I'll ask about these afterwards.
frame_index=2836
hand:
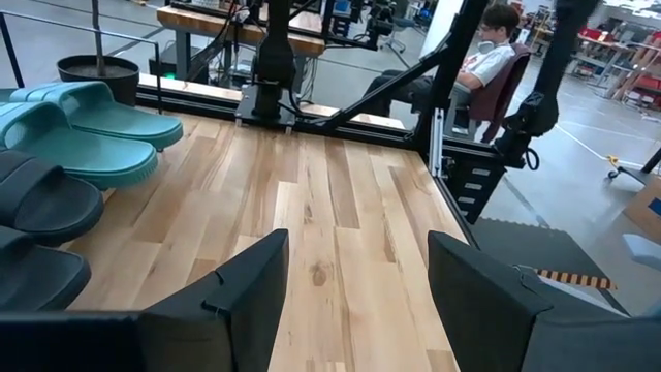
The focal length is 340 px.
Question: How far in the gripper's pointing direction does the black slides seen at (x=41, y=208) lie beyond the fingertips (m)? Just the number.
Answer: 0.214

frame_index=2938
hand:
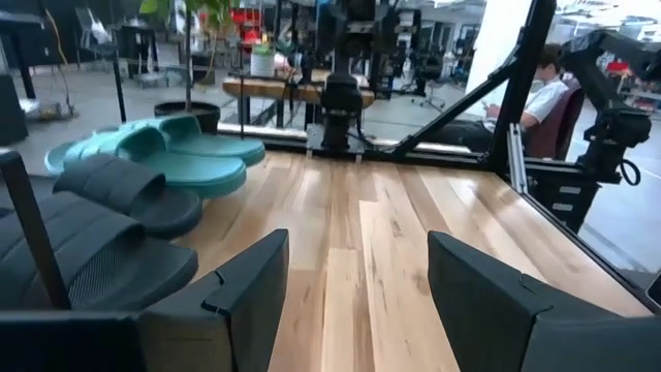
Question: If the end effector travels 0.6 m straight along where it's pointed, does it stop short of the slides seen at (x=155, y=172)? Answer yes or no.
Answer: no

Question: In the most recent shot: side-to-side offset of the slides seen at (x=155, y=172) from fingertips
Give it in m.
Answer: left 0.209

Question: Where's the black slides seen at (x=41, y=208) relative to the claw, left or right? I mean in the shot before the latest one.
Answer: left

